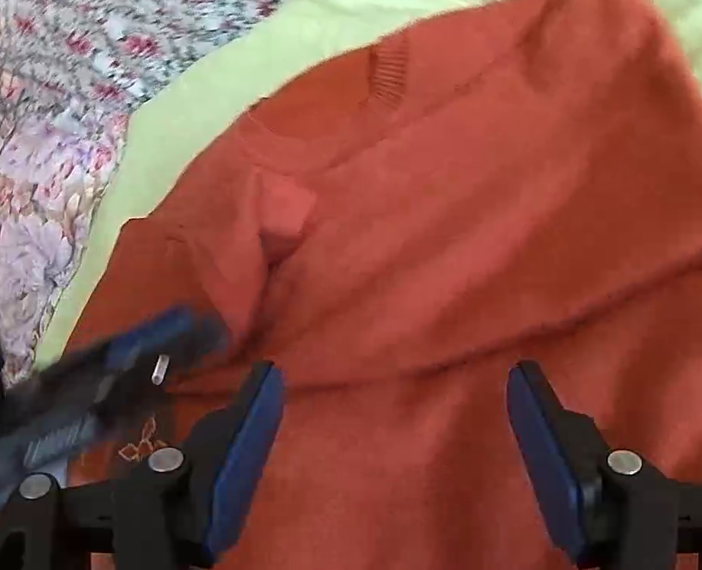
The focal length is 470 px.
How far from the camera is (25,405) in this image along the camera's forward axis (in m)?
0.16

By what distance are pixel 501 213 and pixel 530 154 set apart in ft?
0.11

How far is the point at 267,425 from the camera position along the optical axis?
103 mm

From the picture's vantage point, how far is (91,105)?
62.0cm

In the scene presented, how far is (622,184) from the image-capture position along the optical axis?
15.8 centimetres

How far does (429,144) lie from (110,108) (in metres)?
0.59

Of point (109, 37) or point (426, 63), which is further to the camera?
point (109, 37)

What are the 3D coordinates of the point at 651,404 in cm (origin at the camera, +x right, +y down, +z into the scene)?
(8.7, 3.7, 11.4)

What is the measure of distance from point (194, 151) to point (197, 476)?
0.44m

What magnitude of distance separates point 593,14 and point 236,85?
1.158ft

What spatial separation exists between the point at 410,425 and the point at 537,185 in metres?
0.12

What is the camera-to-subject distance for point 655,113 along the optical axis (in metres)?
0.16

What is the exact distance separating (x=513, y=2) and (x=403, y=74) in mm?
84

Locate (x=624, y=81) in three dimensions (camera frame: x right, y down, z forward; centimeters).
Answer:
(12.9, -9.6, 17.9)

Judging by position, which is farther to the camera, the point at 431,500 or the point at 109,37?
the point at 109,37

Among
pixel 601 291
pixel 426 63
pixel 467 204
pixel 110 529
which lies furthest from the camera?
pixel 426 63

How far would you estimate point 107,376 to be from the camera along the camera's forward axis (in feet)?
0.61

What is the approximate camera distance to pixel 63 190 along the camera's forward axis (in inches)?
22.99

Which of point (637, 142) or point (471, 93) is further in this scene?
point (471, 93)

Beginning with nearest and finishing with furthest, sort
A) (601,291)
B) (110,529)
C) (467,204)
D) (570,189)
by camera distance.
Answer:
(110,529), (601,291), (570,189), (467,204)

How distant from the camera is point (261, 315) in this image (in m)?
0.26

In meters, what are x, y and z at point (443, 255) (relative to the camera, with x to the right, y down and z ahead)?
(0.042, -0.013, 0.209)

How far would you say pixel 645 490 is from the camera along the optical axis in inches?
2.49
